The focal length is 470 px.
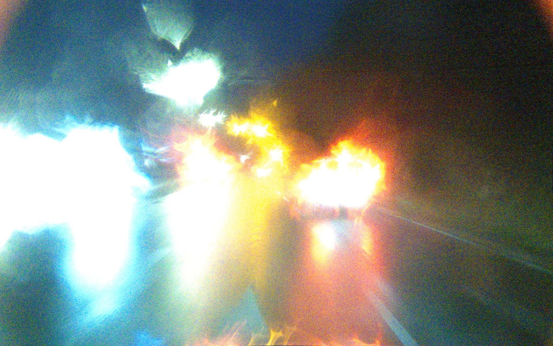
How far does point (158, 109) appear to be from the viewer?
70.8ft

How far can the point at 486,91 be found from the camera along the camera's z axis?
20313mm

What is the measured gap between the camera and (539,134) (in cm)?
1549

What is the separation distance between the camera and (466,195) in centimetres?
1343

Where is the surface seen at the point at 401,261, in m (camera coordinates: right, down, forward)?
(2.04, 1.47, 7.88)

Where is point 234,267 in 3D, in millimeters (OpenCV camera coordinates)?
(-740, 1467, 7383)

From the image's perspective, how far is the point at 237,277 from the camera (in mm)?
6806

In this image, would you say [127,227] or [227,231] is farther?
[127,227]

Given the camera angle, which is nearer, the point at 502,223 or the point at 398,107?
the point at 502,223

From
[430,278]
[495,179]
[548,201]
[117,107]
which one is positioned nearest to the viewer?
[430,278]

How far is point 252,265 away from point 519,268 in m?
4.32

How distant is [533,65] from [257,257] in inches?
529

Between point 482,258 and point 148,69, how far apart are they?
683 inches

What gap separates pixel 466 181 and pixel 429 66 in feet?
48.3

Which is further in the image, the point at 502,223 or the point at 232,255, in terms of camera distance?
the point at 502,223

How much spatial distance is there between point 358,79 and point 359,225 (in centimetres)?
2328

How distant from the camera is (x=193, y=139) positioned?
53.8m

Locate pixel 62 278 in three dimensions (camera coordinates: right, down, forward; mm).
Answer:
(-3105, 1468, 6621)

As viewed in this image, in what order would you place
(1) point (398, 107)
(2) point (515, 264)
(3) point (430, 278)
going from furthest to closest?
(1) point (398, 107)
(2) point (515, 264)
(3) point (430, 278)

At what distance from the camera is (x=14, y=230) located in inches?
455

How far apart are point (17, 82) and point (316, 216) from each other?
54.2 metres

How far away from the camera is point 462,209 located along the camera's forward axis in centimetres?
1328

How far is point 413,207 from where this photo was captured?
16751 millimetres
